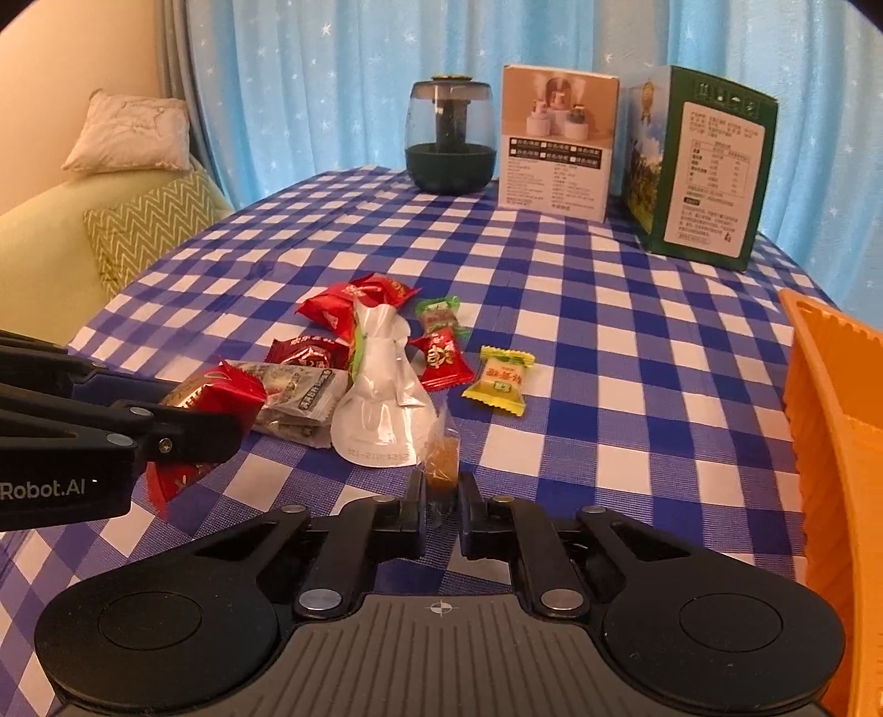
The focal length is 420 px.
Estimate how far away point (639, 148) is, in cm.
38.0
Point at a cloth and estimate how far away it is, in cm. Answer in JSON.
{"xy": [654, 417], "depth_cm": 20.8}
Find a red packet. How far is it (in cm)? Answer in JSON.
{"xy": [448, 369], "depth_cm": 22.8}
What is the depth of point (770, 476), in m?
0.17
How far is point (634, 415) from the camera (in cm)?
21.0
